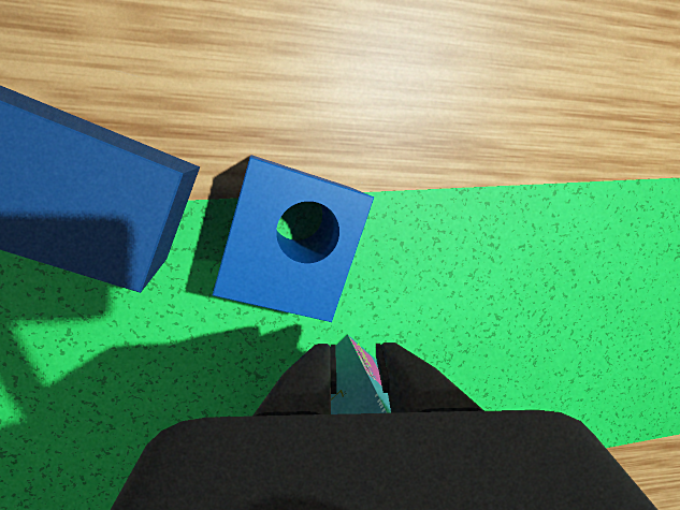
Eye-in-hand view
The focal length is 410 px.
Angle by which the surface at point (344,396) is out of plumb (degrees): 0
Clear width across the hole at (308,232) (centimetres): 2.9
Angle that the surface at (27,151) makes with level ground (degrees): 0
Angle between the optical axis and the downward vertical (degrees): 19
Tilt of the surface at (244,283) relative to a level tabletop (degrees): 0
